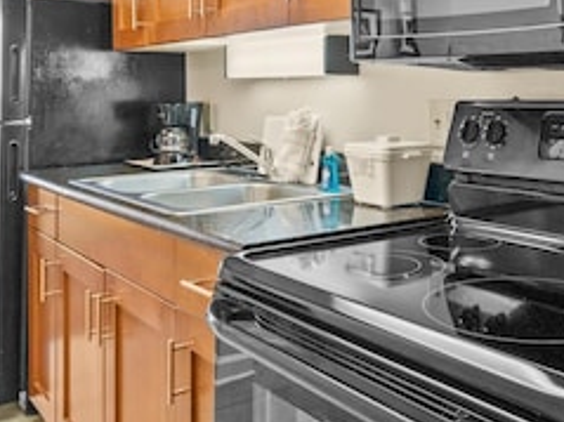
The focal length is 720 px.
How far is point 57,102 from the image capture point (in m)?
2.92

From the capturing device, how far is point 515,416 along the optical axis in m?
0.80

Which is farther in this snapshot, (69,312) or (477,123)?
(69,312)

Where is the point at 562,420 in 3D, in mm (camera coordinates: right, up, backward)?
(290, -214, -737)

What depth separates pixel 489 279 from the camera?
119 cm

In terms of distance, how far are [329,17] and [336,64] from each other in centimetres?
35

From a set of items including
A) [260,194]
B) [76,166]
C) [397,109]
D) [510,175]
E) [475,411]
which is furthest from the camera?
[76,166]

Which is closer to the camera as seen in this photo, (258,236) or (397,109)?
(258,236)

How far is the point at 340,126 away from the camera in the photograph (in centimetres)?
221

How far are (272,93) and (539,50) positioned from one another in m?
1.60

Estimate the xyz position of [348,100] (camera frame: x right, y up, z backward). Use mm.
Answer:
(205, 341, -2168)

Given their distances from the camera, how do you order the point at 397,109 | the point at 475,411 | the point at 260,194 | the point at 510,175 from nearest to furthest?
1. the point at 475,411
2. the point at 510,175
3. the point at 397,109
4. the point at 260,194

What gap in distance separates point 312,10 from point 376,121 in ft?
1.48

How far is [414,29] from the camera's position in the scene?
1297 millimetres

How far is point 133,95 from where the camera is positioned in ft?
10.1

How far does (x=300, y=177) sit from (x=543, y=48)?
1.31 meters

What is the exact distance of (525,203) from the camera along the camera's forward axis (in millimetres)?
1407

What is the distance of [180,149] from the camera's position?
2914 millimetres

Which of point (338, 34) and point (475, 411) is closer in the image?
point (475, 411)

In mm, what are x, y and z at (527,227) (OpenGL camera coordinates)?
(496, -34, -1406)

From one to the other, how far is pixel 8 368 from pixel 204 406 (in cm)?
160

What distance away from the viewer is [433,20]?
1258 mm

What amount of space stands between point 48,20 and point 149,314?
148cm
